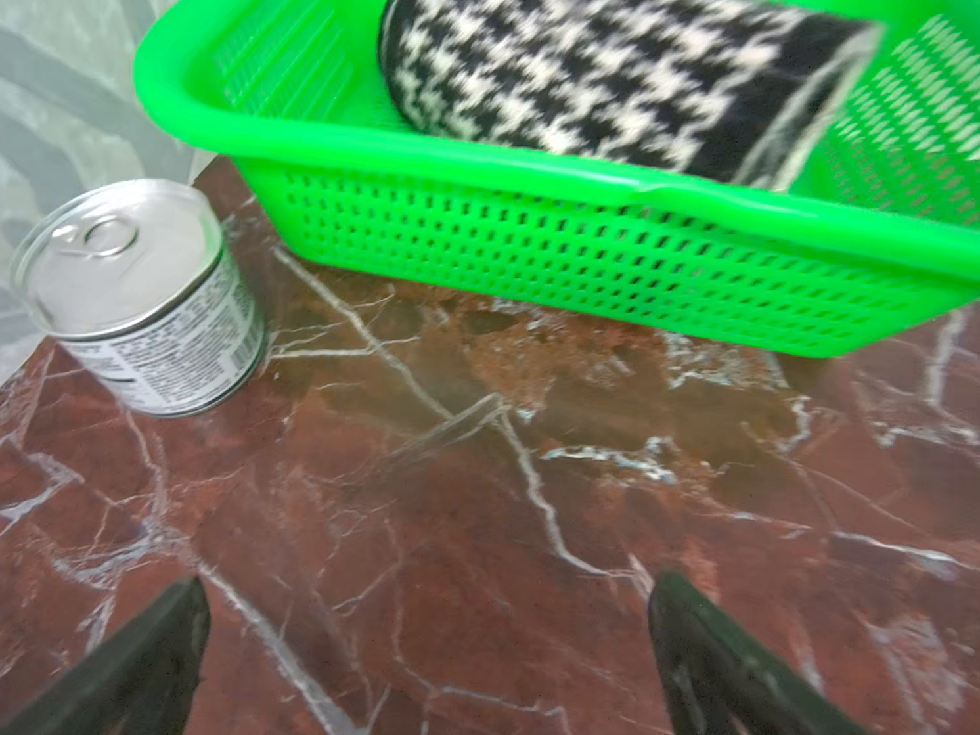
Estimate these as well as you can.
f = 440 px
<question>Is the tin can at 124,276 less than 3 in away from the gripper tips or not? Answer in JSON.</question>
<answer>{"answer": false}</answer>
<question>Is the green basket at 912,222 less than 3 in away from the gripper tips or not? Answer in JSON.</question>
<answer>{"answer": false}</answer>
